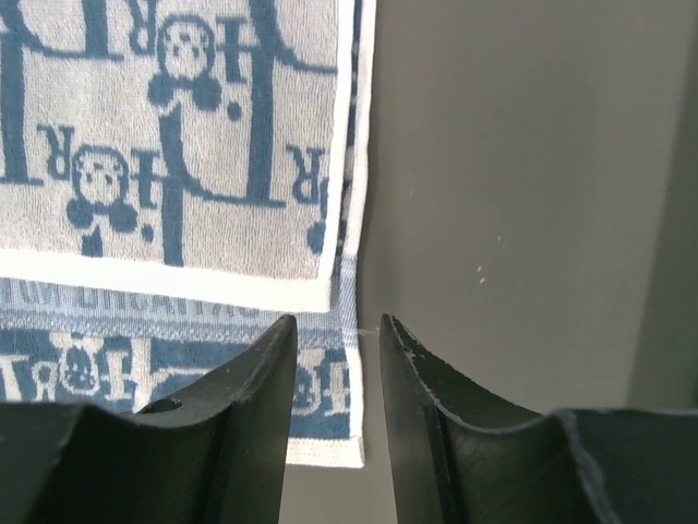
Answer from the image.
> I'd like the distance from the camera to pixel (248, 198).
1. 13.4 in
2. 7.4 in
2
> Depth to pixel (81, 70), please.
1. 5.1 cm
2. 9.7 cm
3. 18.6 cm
3
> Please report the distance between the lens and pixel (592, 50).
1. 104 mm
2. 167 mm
2
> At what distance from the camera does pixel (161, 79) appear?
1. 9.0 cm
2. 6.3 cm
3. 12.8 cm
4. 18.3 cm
4
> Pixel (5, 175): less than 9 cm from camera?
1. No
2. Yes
1
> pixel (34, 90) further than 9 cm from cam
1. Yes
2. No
1
